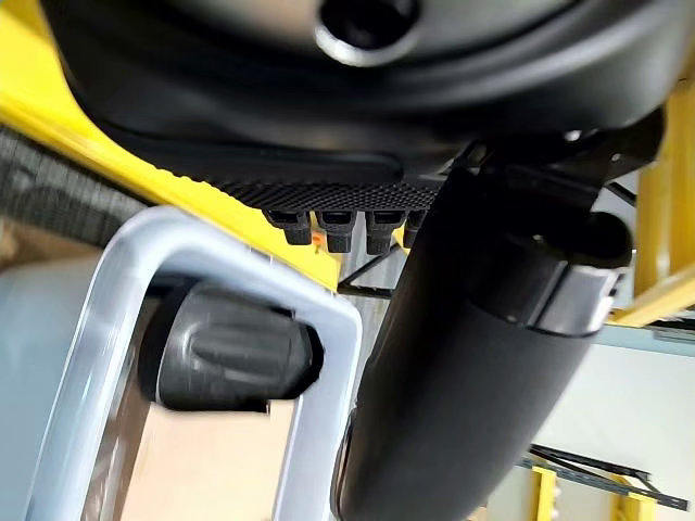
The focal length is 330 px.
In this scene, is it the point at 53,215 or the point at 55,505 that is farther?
the point at 53,215

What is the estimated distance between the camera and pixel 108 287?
0.21 meters

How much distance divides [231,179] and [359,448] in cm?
6.2

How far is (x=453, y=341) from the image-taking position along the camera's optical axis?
5.6 cm

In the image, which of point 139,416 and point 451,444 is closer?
point 451,444

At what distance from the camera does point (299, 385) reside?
508 mm

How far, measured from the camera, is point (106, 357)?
202mm

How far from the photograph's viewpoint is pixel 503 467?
6.6 cm

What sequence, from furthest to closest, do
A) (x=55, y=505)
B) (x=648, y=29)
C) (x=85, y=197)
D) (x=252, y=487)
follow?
1. (x=85, y=197)
2. (x=252, y=487)
3. (x=55, y=505)
4. (x=648, y=29)

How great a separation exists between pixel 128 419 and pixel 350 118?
382 mm

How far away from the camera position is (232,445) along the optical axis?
0.41 m

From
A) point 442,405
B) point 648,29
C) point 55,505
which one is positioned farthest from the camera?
point 55,505

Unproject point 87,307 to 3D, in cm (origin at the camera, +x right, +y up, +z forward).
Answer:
(-16.9, -2.1, 20.3)

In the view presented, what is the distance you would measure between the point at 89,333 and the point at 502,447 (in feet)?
0.77

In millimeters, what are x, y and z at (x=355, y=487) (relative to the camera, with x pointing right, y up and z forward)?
(-2, -49, 76)

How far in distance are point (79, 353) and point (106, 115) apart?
8.23 inches

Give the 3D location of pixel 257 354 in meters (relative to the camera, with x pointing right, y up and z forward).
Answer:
(-0.134, -0.103, 0.423)

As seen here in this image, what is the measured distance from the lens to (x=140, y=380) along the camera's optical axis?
0.31m

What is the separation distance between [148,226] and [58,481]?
0.16 metres

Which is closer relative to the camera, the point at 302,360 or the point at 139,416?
the point at 139,416

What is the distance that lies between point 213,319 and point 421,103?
36.2 cm

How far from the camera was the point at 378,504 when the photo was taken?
0.07 meters

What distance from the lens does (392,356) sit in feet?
0.21
